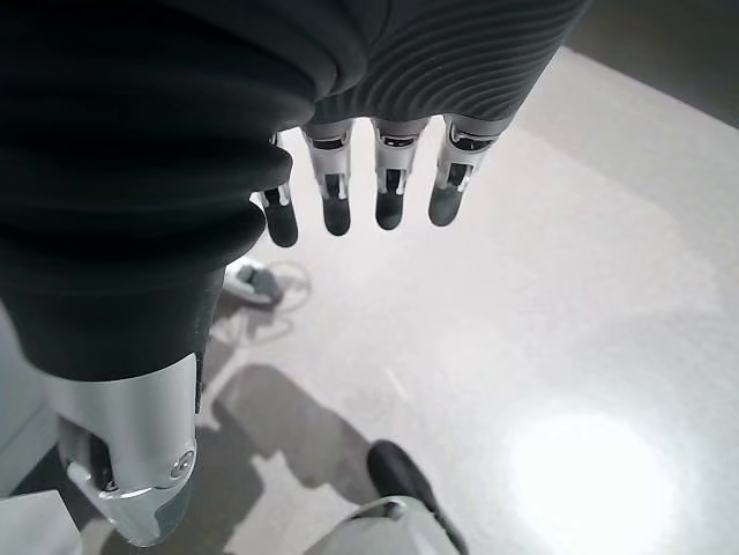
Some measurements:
Question: Give the depth of pixel 423,386 relative to the camera.
Answer: approximately 57 cm

Question: What's the camera's distance to pixel 430,285?
Answer: approximately 60 cm

Question: camera to pixel 266,306 distance pls
Answer: approximately 65 cm

Question: Give me the depth of pixel 589,301.
Answer: approximately 54 cm

